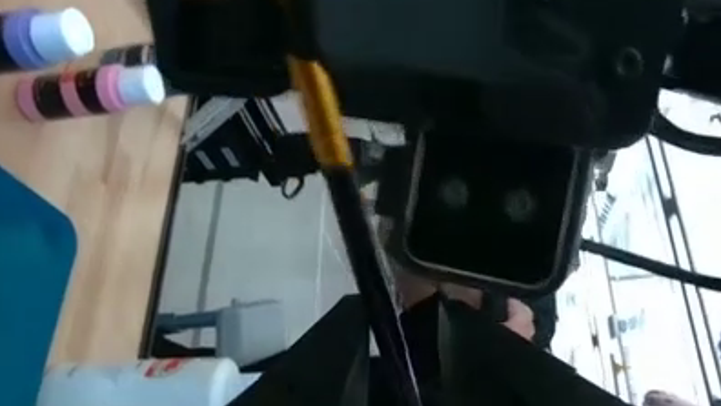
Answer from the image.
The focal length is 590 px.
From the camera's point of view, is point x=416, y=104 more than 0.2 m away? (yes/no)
No
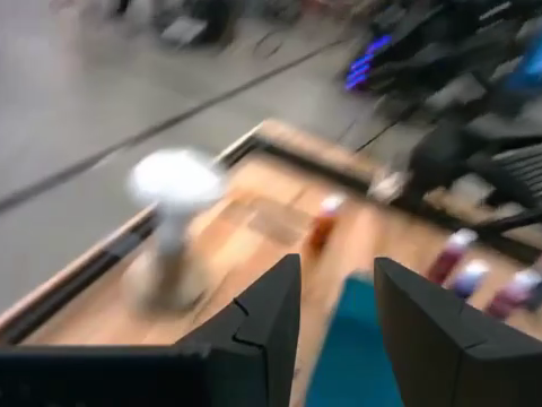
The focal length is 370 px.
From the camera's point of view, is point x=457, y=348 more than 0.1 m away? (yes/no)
No
